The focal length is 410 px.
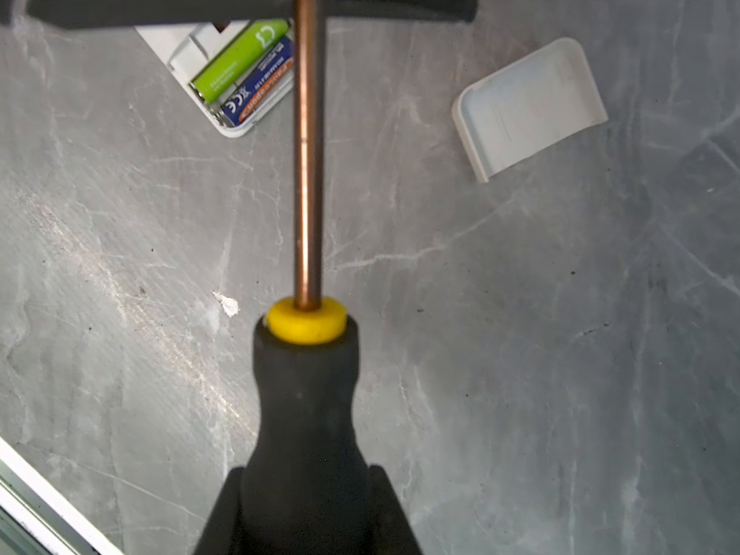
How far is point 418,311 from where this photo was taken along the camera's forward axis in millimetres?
196

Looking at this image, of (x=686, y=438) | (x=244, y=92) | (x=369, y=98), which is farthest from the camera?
(x=686, y=438)

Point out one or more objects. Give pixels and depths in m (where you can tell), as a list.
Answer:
- remote (173, 40): 0.144 m
- screwdriver (305, 407)

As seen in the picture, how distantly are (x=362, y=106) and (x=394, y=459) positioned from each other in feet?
0.513

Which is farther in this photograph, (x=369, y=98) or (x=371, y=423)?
(x=371, y=423)

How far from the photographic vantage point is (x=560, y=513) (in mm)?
226

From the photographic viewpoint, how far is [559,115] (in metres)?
0.187

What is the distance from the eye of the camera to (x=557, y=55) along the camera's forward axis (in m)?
0.180

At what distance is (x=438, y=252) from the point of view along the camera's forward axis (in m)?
0.192

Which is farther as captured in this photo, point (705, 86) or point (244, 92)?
point (705, 86)

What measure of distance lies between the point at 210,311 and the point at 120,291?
0.042 m

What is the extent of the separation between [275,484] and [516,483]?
190 millimetres

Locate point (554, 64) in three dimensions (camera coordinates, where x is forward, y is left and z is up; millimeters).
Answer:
(181, -76, 84)

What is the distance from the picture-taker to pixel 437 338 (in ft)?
0.655

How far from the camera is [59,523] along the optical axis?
18.5cm

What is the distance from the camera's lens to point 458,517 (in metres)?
0.218

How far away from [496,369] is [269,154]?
14.2 centimetres

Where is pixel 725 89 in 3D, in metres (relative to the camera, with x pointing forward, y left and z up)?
(0.202, -0.154, 0.078)
